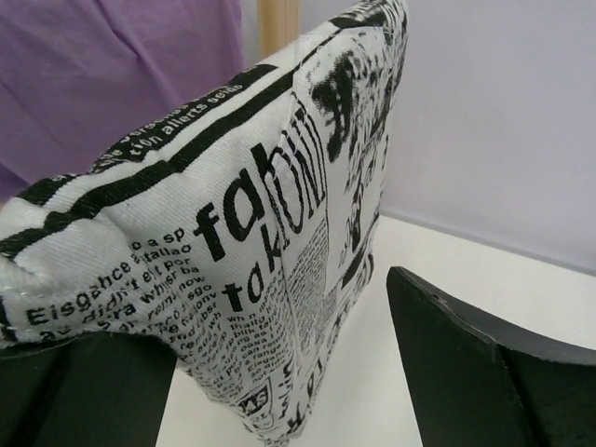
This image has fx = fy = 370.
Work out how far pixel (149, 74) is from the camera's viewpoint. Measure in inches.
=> Pixel (149, 74) sits about 11.8 in away.
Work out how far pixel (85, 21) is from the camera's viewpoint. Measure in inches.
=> Pixel (85, 21) sits about 10.0 in away.
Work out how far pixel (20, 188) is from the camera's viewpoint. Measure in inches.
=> Pixel (20, 188) sits about 9.7 in away.
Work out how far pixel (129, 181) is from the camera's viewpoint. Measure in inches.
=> Pixel (129, 181) sits about 3.0 in away.
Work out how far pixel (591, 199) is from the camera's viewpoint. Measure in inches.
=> Pixel (591, 199) sits about 20.4 in away.
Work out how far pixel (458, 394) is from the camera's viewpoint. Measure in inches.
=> Pixel (458, 394) sits about 3.5 in away.
